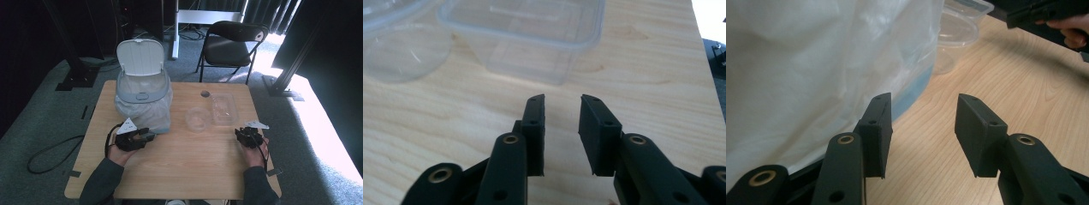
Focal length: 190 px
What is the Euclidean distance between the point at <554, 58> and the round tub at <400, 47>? 0.166 m
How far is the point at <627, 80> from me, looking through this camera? 0.181 m
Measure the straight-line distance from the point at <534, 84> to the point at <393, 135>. 0.122 m
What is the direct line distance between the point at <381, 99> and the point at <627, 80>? 0.228 m
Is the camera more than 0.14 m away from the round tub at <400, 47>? yep
